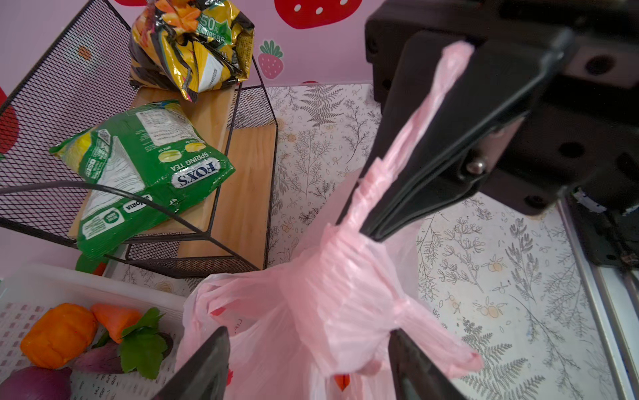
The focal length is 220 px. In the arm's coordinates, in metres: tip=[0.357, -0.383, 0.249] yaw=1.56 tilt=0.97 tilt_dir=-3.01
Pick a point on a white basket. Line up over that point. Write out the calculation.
White basket: pixel (72, 285)
Where the gripper would land: (343, 338)
Gap right in the image: about -0.340 m
Gap up in the image: about 0.059 m
Image right, in the arm's axes = (cos(yaw), sin(yaw)) = (cos(1.56), sin(1.56)) = (0.011, 1.000)
Image up, in the arm's axes = (-sin(yaw), cos(yaw)) = (-1.000, 0.011)
Move = gap right * image right + gap up * image up = -0.340 * (0.011, 1.000) + 0.059 * (-1.000, 0.011) = (-0.063, -0.339) m
Target = tip + move = (0.357, -0.383) + (-0.063, -0.339) = (0.294, -0.722) m
Distance to move = sqrt((-0.063)^2 + (-0.339)^2) = 0.345 m
Lined up already (within 0.02 m)? 0.345 >= 0.02, so no
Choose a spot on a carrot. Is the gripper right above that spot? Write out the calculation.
Carrot: pixel (116, 317)
Where the gripper would land: (343, 338)
Gap right in the image: about -0.288 m
Gap up in the image: about 0.025 m
Image right, in the arm's axes = (cos(yaw), sin(yaw)) = (cos(1.56), sin(1.56)) = (0.011, 1.000)
Image up, in the arm's axes = (-sin(yaw), cos(yaw)) = (-1.000, 0.011)
Move = gap right * image right + gap up * image up = -0.288 * (0.011, 1.000) + 0.025 * (-1.000, 0.011) = (-0.028, -0.288) m
Target = tip + move = (0.357, -0.383) + (-0.028, -0.288) = (0.329, -0.671) m
Distance to move = sqrt((-0.028)^2 + (-0.288)^2) = 0.289 m
Lined up (within 0.02 m)? 0.289 >= 0.02, so no
